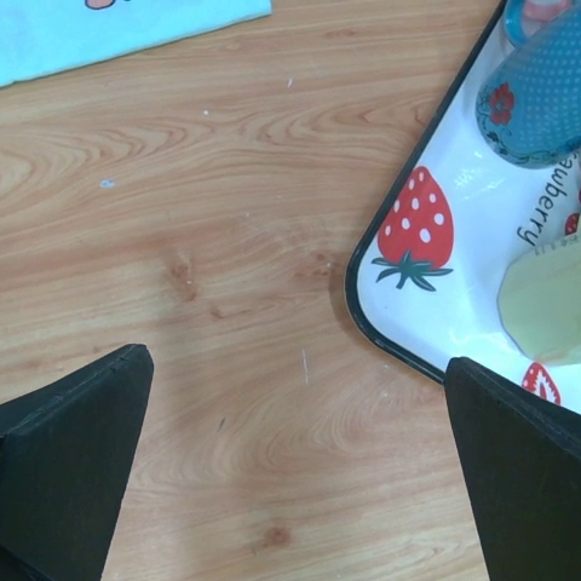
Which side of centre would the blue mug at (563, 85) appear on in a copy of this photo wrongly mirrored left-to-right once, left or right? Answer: left
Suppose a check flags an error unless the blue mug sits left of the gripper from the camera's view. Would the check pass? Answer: no
